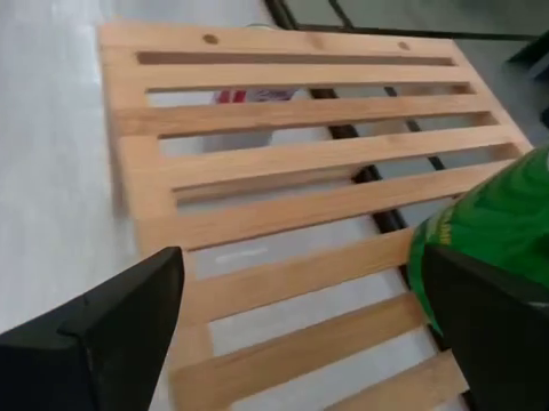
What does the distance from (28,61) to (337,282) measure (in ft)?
1.23

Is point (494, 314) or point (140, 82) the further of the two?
point (140, 82)

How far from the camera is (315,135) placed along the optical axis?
0.43 m

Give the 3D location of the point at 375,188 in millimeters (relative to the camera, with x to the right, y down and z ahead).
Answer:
(48, -8, 181)

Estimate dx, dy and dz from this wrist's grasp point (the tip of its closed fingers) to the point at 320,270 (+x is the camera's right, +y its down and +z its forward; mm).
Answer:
(10, 7, 40)

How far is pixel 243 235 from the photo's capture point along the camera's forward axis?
0.478 feet

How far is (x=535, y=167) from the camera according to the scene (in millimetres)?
120

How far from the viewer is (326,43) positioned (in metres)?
0.23

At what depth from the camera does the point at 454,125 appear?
0.24 m

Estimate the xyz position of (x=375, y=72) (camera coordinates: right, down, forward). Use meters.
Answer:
(0.063, -0.083, 0.232)

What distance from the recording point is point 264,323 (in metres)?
0.30

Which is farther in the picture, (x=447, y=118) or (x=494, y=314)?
(x=447, y=118)

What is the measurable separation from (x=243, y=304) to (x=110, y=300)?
0.07m

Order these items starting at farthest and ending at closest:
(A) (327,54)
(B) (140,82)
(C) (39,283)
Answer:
(C) (39,283) → (A) (327,54) → (B) (140,82)

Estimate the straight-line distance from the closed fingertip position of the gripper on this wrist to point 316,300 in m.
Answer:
0.23

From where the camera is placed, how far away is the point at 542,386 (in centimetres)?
6.8

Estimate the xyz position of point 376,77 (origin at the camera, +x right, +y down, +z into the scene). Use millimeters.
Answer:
(63, -79, 231)

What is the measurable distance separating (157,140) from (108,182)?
189 millimetres

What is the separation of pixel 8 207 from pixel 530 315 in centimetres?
33.0

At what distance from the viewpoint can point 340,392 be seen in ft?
0.97

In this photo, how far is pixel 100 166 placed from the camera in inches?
12.75

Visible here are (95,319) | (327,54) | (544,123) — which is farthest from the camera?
(544,123)

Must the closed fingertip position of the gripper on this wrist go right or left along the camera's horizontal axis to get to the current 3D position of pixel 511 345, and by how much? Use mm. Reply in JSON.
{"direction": "right", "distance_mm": 39}

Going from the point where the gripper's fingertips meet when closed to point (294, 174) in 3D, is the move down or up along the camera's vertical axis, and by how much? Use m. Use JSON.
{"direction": "up", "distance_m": 0.033}

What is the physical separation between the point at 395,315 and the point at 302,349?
43 millimetres

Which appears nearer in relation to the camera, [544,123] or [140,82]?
[140,82]

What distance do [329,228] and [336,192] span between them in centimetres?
20.4
